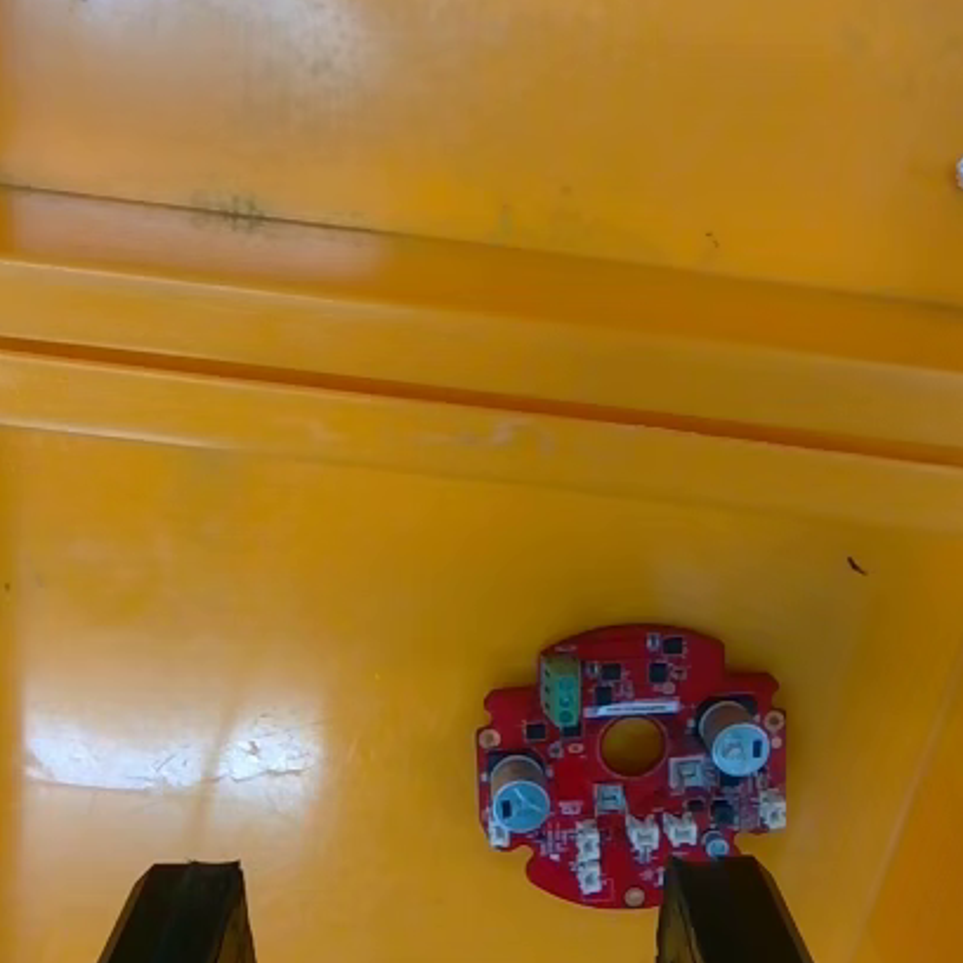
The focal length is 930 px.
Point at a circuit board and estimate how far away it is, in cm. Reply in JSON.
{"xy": [612, 761], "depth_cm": 27.9}
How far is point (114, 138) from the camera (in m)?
0.220
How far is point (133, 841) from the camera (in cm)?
29.0
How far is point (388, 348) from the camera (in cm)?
17.5
